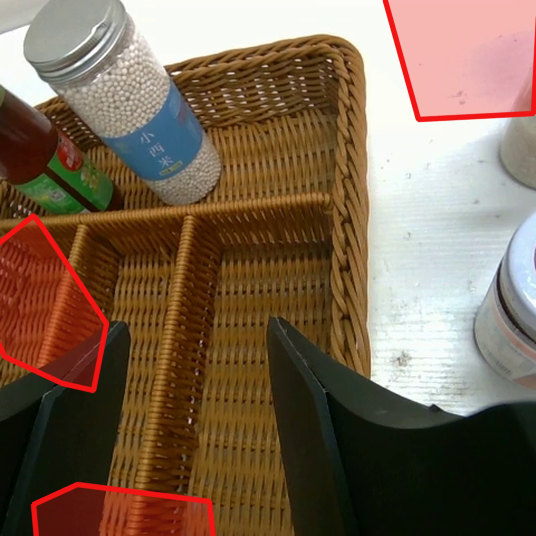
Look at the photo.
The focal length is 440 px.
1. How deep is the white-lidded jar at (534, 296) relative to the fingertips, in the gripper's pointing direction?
11 mm
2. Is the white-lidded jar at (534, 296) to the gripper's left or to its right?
right
